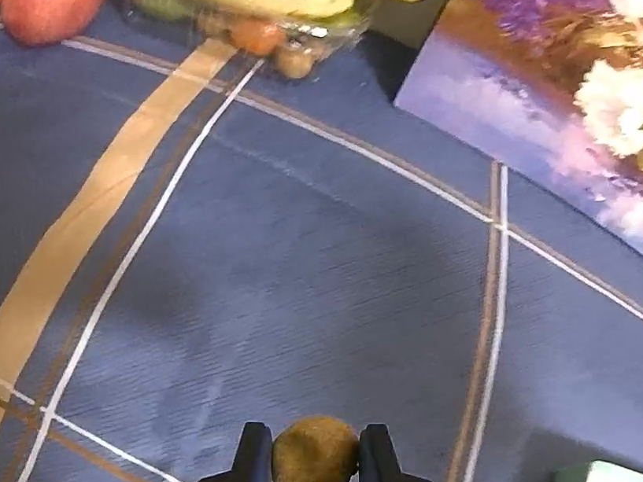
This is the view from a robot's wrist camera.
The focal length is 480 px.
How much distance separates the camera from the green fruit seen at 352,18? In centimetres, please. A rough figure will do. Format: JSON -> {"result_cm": 28}
